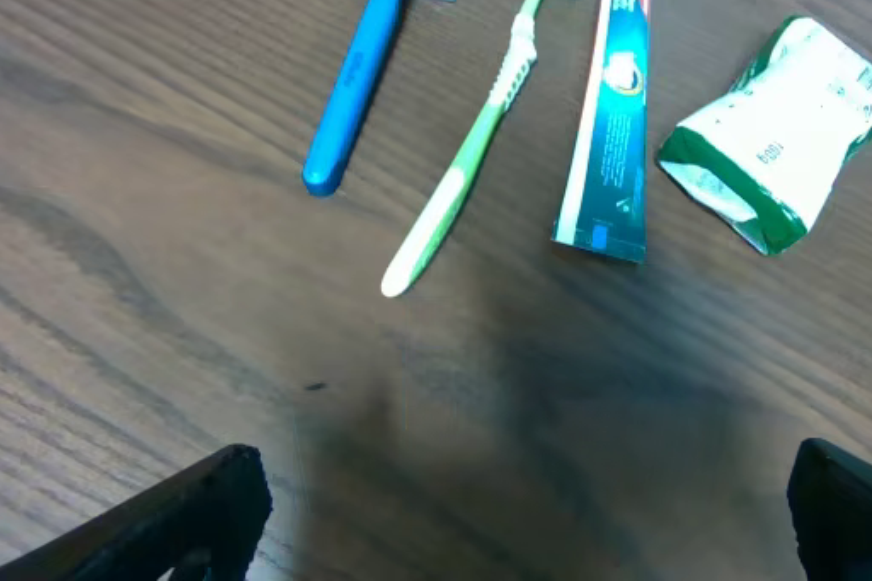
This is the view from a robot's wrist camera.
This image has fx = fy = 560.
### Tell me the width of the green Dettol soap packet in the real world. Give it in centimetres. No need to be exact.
5

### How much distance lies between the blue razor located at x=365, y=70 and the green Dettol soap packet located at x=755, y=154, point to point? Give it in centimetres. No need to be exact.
14

